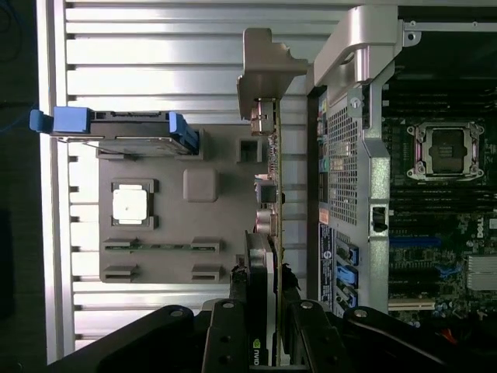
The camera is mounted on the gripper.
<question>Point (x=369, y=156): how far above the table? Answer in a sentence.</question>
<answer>Relative to the table, the height of point (x=369, y=156) is 6.5 inches.</answer>
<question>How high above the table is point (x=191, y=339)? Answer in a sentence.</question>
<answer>Relative to the table, the height of point (x=191, y=339) is 12.3 inches.</answer>
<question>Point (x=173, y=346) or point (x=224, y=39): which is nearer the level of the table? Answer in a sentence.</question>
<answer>Of point (x=173, y=346) and point (x=224, y=39), point (x=224, y=39) is lower.</answer>
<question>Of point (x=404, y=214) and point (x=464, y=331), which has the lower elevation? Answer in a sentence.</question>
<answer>The one that's lower is point (x=404, y=214).</answer>
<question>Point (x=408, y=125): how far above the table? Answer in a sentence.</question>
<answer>Relative to the table, the height of point (x=408, y=125) is 0.6 inches.</answer>
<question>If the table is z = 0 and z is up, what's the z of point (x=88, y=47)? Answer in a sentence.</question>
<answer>Measured up from the table, point (x=88, y=47) is at 0.0 inches.</answer>
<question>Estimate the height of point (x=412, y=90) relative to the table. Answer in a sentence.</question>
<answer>Point (x=412, y=90) is 0.7 inches above the table.</answer>
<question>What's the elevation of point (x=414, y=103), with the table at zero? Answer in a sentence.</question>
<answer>Point (x=414, y=103) is 0.7 inches above the table.</answer>
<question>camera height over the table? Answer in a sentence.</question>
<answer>The lens's height over the table is 16.1 inches.</answer>
